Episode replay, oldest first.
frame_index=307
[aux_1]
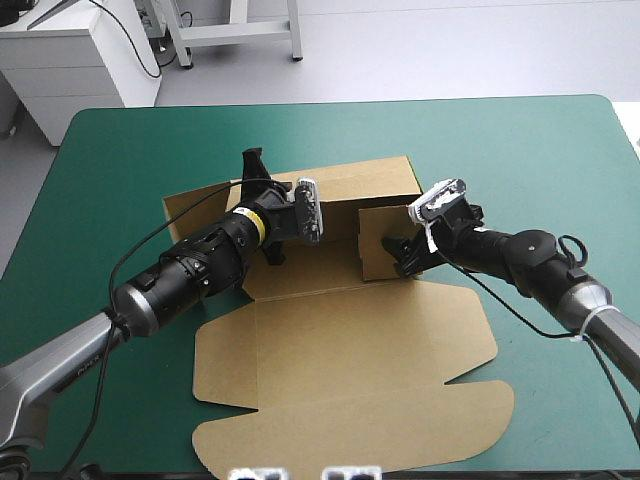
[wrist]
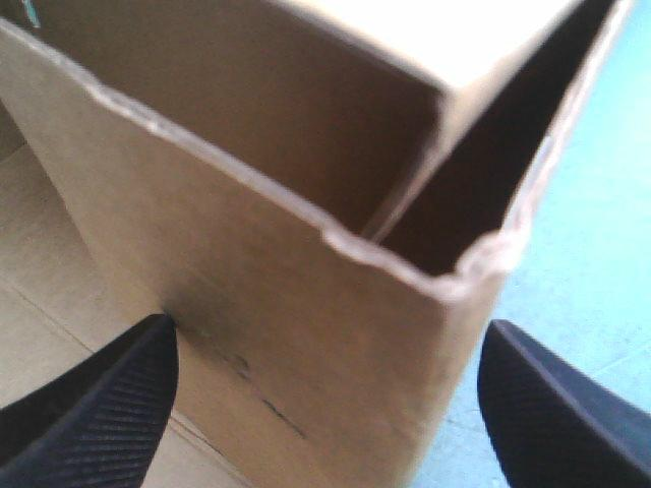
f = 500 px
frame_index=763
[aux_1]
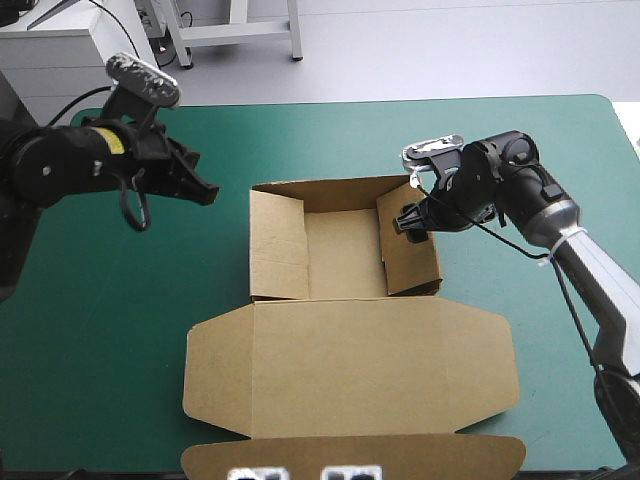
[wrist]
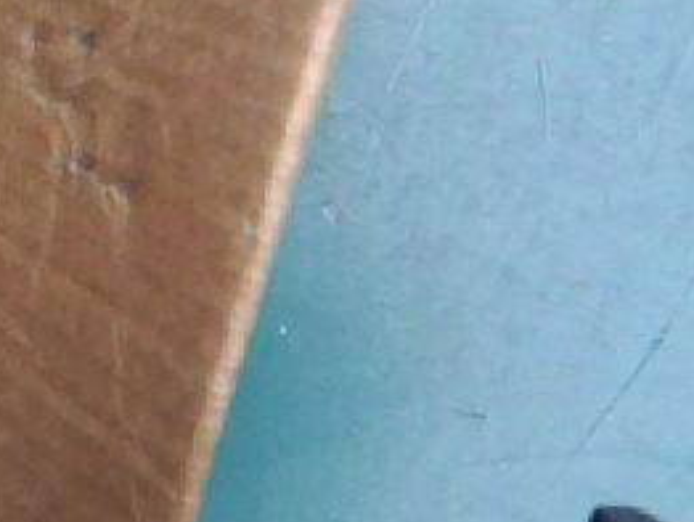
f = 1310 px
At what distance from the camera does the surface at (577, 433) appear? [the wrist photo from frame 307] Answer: 8.0 cm
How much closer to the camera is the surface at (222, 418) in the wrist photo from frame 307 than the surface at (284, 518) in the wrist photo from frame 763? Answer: 9.7 cm
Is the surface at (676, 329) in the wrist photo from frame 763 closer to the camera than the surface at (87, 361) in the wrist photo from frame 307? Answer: No
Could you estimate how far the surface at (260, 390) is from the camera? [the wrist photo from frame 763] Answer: 25.6 cm
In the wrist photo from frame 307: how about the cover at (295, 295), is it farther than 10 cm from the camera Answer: No
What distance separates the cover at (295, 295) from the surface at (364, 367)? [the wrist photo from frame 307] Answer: 1.6 cm
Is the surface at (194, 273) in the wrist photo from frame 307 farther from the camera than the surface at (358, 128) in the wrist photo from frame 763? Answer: No
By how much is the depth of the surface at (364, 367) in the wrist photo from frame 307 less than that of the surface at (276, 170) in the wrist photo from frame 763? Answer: 5.1 cm
